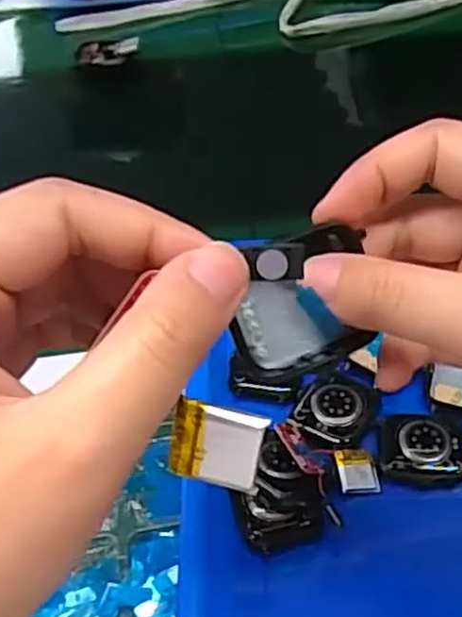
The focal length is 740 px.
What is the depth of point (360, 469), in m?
0.336
